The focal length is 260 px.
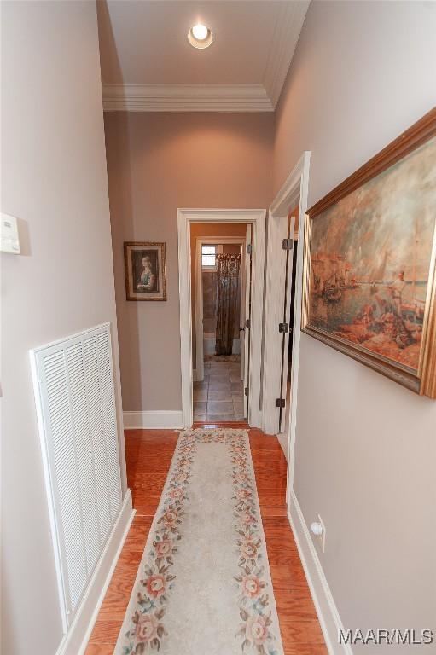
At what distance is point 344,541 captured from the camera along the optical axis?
0.99m

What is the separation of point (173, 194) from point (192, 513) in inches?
98.7

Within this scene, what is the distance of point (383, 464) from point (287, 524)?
1200mm

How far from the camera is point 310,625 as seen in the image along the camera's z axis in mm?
1136

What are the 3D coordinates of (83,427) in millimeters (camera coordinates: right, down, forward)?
(-561, 417, 1101)

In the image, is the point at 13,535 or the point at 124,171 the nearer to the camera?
the point at 13,535

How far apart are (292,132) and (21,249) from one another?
1710 mm

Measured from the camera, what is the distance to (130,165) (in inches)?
92.1

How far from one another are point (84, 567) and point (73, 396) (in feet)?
2.36

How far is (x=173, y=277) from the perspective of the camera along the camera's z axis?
8.17 ft

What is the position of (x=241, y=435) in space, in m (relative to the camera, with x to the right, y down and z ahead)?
(0.22, 1.05, 2.56)

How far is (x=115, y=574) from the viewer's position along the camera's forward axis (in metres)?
1.34

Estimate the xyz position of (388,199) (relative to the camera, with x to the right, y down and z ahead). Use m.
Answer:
(0.46, -0.34, 0.71)

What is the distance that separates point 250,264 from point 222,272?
2.67 meters

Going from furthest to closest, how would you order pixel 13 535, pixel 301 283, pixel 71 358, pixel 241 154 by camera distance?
pixel 241 154 > pixel 301 283 > pixel 71 358 > pixel 13 535

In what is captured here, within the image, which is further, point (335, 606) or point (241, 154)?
point (241, 154)

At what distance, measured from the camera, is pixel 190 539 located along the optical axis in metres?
1.52

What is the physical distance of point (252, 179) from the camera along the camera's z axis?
2.37 m

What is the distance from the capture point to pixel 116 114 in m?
2.27

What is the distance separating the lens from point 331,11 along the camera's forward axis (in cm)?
112

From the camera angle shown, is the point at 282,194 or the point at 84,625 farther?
the point at 282,194

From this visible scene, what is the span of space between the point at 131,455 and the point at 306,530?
1.52 meters

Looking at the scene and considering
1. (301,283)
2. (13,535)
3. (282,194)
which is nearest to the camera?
(13,535)
